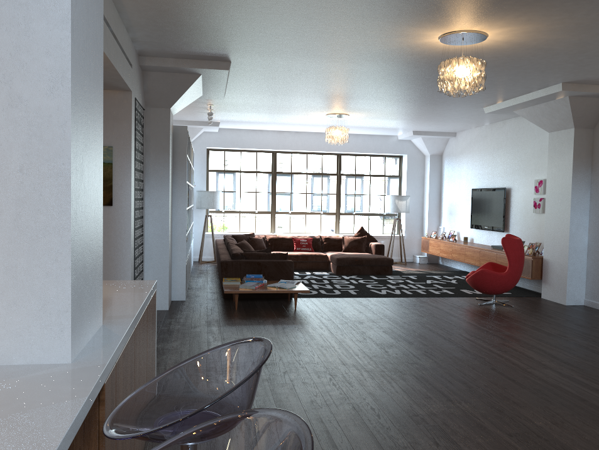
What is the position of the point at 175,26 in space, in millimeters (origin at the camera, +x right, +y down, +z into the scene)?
(-1125, -1805, 5085)

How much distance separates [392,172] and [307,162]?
214 centimetres

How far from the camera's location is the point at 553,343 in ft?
19.0

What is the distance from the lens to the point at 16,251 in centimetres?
190

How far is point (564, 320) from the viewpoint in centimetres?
700

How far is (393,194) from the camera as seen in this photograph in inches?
536

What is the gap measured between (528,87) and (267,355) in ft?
22.8

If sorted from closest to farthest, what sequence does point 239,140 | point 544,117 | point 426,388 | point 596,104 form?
point 426,388, point 596,104, point 544,117, point 239,140

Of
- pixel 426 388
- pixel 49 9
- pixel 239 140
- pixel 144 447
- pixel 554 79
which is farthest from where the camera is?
pixel 239 140

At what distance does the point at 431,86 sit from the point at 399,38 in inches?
91.1

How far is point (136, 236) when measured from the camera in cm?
613

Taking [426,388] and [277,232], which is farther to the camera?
[277,232]

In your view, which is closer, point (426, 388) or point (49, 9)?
point (49, 9)

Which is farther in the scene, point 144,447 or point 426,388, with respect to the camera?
point 426,388

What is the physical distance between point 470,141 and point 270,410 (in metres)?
11.3

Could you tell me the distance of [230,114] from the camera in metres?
10.4

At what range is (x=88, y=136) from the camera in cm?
220

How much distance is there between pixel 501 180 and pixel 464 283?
6.89ft

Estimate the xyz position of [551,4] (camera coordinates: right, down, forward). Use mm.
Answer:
(1950, -1702, 4314)

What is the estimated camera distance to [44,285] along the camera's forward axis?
192 cm

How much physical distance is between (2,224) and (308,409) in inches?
101

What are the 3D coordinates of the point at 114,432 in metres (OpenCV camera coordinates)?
(-0.50, 0.56, 1.50)

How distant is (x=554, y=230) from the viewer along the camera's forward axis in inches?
328
